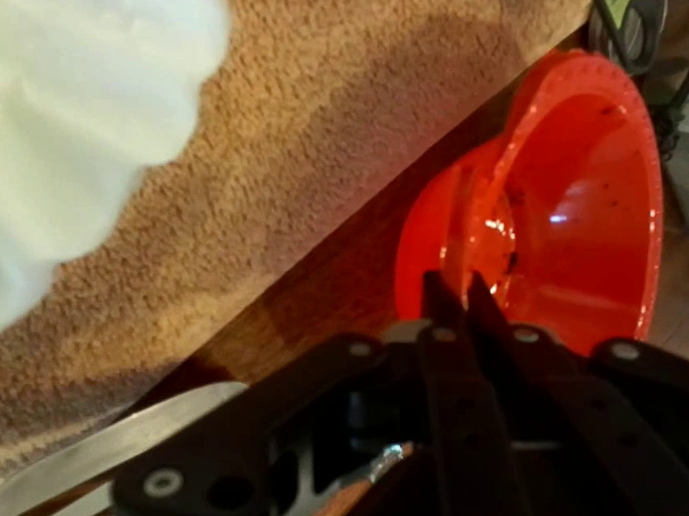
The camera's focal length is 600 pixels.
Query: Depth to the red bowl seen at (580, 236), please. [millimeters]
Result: 229 mm
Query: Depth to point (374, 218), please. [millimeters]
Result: 215 mm
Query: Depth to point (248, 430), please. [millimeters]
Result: 96 mm
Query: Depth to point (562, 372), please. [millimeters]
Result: 115 mm
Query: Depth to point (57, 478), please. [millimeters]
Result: 139 mm
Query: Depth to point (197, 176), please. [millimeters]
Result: 165 mm
